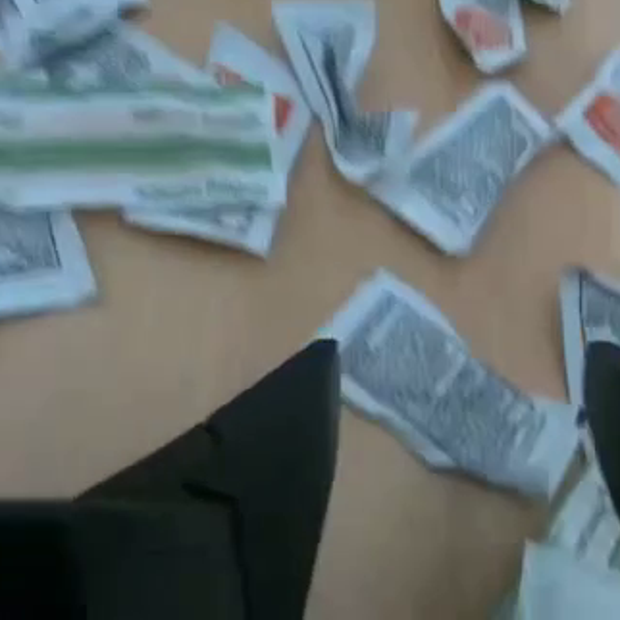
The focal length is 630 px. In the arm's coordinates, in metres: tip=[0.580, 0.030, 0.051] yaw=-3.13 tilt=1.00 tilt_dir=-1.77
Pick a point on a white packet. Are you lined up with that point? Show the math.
White packet: pixel (486, 430)
Going straight down, the gripper lands at: (393, 445)
Offset right in the image ≈ 0.021 m
Offset up in the image ≈ 0.006 m
Image right, in the arm's axes = (cos(yaw), sin(yaw)) = (cos(-3.13), sin(-3.13)) = (-1.000, -0.012)
Image up, in the arm's axes = (-sin(yaw), cos(yaw)) = (0.012, -1.000)
Move = offset right * image right + offset up * image up = 0.021 * (-1.000, -0.012) + 0.006 * (0.012, -1.000) = (-0.021, -0.006) m
New position = tip + move = (0.580, 0.030) + (-0.021, -0.006) = (0.559, 0.024) m
Length of the move = sqrt((-0.021)^2 + (-0.006)^2) = 0.022 m
Lined up (within 0.02 m)? 0.022 >= 0.02, so no
